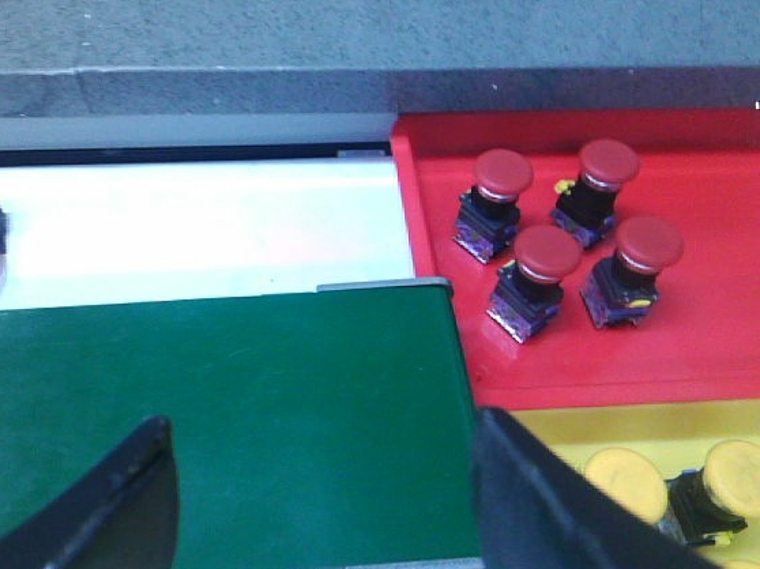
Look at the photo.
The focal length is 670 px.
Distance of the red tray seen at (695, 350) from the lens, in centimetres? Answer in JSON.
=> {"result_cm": 44}
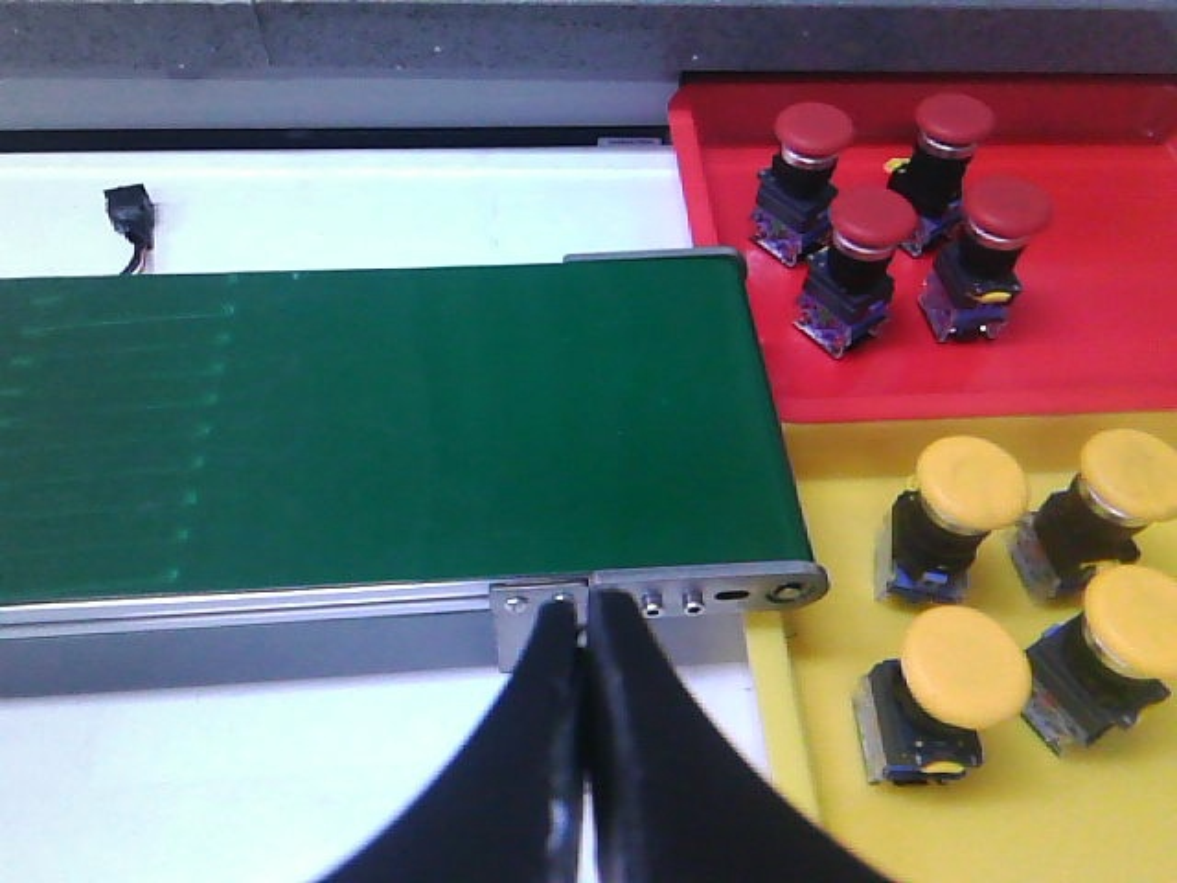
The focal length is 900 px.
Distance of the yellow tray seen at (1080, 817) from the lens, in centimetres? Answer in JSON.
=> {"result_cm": 32}
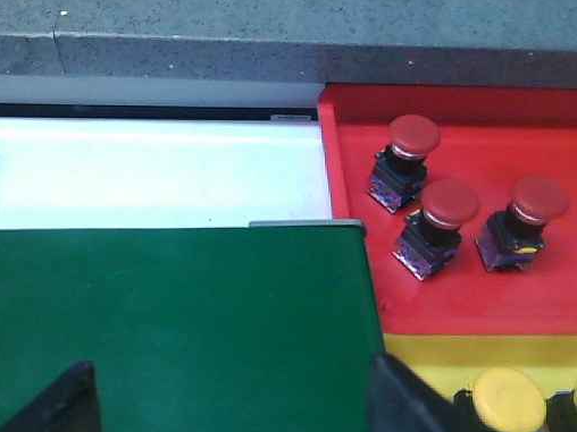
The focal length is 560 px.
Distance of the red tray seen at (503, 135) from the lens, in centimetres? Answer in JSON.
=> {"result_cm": 51}
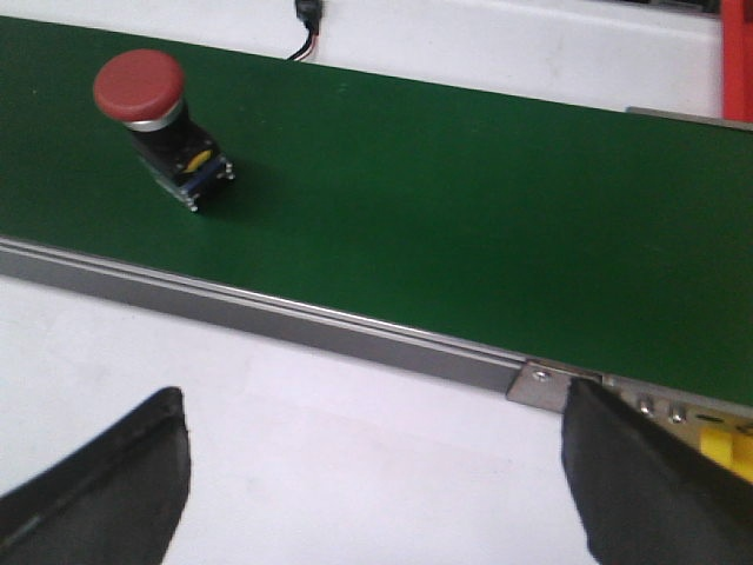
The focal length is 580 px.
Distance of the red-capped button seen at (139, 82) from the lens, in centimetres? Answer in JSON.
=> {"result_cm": 23}
